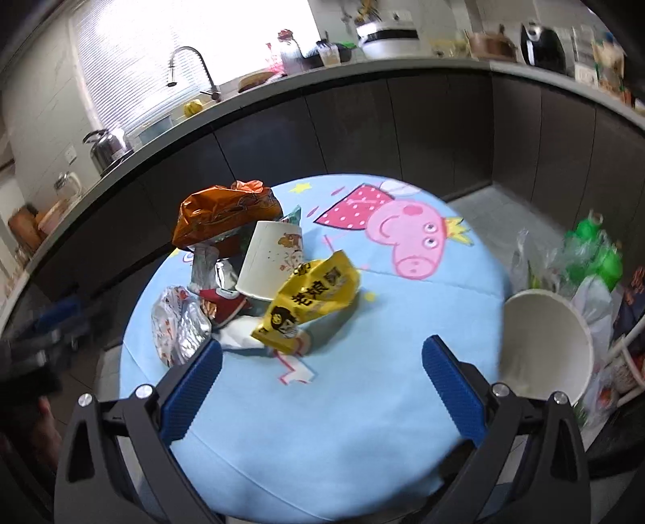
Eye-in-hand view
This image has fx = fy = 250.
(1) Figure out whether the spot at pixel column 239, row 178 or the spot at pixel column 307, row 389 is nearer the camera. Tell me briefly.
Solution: The spot at pixel column 307, row 389, it seems.
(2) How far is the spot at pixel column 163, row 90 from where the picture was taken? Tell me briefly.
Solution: It's 870 mm away.
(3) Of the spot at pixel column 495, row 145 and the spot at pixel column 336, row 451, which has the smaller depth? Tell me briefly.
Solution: It looks like the spot at pixel column 336, row 451 is nearer.
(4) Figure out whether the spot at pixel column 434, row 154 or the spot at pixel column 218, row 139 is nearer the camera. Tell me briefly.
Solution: Closer: the spot at pixel column 218, row 139
